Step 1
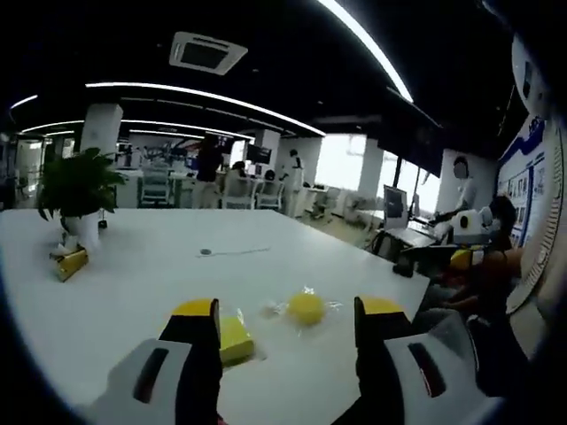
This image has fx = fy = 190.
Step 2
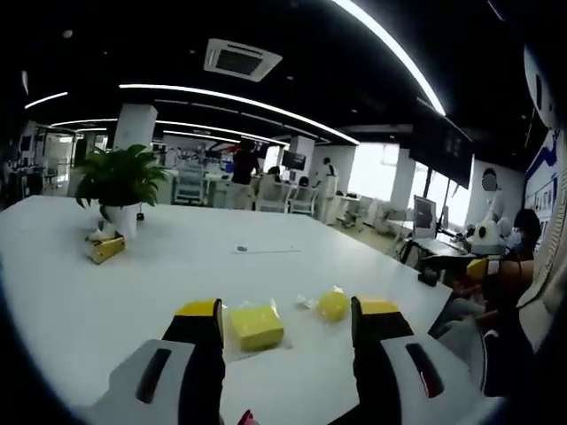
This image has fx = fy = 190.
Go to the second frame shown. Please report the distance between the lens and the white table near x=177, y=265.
Around 0.45 m.
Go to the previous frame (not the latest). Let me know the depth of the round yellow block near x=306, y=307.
Around 0.36 m.
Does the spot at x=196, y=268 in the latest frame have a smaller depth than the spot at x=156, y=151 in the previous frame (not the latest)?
Yes.
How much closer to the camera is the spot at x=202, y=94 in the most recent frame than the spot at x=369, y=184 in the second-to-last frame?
1.09 m.
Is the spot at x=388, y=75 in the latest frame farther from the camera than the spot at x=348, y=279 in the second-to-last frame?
Yes.
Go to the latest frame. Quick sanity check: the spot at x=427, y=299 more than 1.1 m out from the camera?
No.
